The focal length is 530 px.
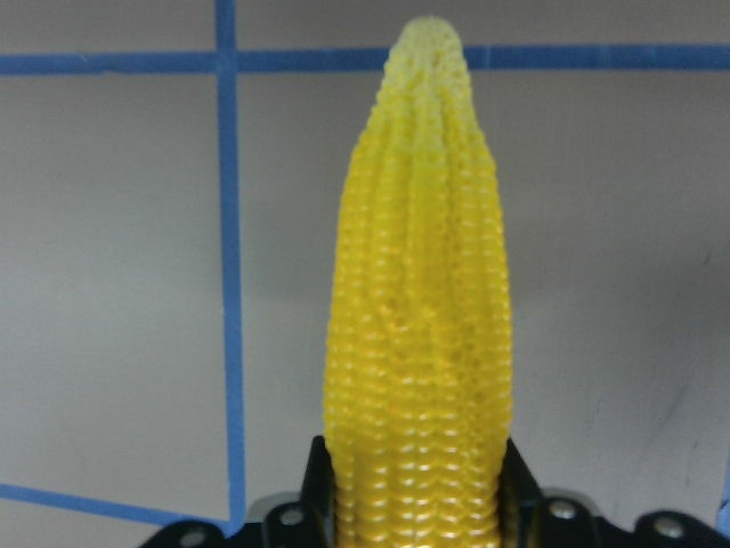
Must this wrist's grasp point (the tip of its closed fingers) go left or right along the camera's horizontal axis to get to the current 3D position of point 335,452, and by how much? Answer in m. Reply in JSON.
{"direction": "left", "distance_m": 0.020}

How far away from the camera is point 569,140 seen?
209mm

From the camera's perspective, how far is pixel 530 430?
23.2cm

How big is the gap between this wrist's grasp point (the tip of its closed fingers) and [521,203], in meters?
0.115

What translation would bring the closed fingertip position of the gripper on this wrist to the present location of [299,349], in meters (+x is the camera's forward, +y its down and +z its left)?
(0.083, -0.023, 0.044)

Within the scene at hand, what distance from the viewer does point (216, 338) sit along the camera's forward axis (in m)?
0.249

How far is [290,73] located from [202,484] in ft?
0.659

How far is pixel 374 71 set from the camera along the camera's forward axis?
0.216 m

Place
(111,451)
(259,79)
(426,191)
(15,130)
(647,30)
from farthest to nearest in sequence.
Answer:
1. (111,451)
2. (15,130)
3. (259,79)
4. (647,30)
5. (426,191)

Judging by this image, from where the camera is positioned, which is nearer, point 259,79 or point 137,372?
point 259,79

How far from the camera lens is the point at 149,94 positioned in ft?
0.767

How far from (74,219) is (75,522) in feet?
0.535

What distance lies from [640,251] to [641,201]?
0.79 inches

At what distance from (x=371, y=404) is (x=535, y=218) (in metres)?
0.127

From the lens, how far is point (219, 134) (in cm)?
23.2

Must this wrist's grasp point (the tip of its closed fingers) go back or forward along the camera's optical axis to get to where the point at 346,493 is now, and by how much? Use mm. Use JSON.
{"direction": "back", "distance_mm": 34}

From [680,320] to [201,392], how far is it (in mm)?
215

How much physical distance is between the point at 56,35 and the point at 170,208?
0.302ft

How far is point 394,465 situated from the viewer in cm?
12.4

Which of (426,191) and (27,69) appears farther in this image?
(27,69)

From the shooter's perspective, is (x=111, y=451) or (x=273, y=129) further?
(x=111, y=451)

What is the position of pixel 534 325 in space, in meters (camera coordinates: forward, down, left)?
(0.224, 0.023, -0.070)

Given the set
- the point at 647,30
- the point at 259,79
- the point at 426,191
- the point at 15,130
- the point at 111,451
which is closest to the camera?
the point at 426,191

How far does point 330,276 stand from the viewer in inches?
9.25

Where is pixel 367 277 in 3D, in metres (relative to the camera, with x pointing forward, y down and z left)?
(0.125, 0.001, 0.001)

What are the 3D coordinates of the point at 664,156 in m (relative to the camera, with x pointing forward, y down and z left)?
(0.205, -0.045, -0.115)

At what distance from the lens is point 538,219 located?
0.710ft
